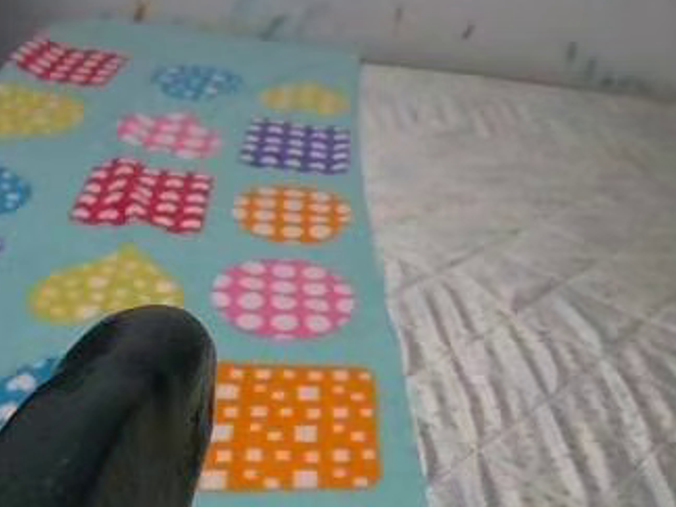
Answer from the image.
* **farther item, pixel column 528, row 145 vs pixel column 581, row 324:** pixel column 528, row 145
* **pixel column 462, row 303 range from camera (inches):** 30.2
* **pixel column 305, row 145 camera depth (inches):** 40.4
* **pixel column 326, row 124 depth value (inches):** 42.7
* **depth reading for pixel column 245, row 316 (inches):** 28.2
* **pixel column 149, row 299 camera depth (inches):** 28.5
